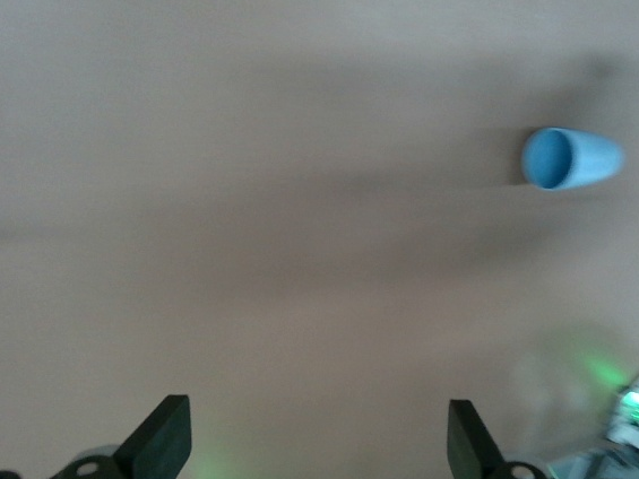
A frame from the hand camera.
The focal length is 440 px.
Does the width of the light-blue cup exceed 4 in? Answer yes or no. No
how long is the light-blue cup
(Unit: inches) 5.7
